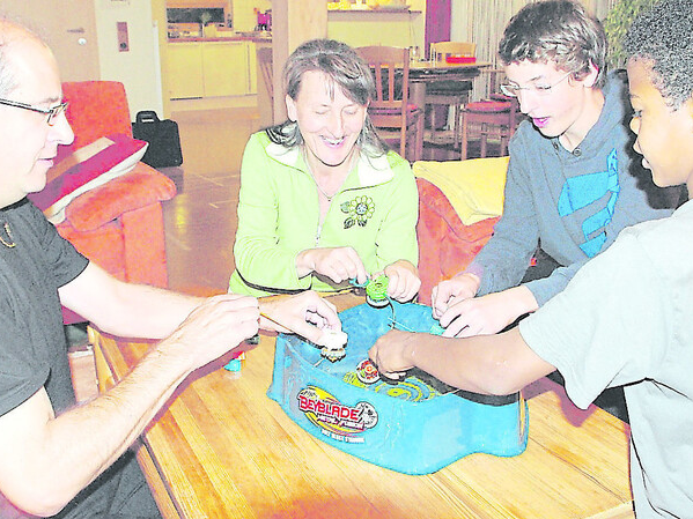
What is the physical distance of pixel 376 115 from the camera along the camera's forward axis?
21.6ft

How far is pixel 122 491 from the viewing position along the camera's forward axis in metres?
1.53

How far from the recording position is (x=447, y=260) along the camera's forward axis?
315 centimetres

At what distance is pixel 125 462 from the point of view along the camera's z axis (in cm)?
157

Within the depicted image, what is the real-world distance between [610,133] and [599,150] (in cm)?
5

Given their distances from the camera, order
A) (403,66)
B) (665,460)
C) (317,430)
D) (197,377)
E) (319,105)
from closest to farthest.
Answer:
(665,460)
(317,430)
(197,377)
(319,105)
(403,66)

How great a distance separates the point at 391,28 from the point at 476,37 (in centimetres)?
121

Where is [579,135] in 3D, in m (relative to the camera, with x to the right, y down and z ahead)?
(0.60, -0.32, 1.89)

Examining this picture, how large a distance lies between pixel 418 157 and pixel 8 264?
6239mm

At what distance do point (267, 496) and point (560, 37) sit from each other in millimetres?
1220

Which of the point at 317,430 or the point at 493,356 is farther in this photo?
the point at 317,430

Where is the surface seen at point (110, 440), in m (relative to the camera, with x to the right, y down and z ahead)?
(-0.38, 0.29, 1.20)

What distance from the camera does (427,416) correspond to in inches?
49.1

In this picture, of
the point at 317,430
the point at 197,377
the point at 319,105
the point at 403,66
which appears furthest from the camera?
the point at 403,66

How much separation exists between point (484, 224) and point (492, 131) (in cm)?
559

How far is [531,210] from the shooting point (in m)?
2.09

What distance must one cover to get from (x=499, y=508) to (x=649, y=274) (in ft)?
1.55

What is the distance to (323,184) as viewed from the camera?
6.93 ft

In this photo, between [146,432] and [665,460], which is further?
[146,432]

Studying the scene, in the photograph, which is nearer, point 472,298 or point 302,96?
point 472,298

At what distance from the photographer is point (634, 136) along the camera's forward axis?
6.00ft

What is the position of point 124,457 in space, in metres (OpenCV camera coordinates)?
(-0.48, 0.42, 1.58)

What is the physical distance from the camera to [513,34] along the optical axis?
5.84 feet
